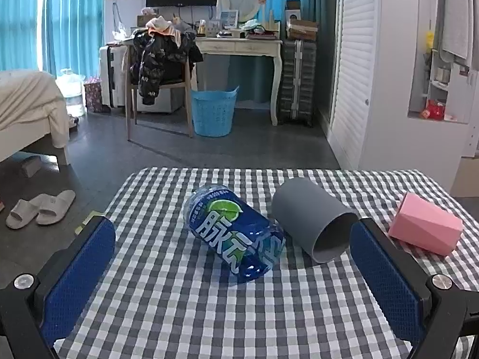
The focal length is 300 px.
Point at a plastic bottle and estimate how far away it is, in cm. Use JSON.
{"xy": [248, 242], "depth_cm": 26.4}
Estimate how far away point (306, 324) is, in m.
0.229
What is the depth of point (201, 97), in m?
2.093
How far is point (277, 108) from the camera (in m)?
2.473
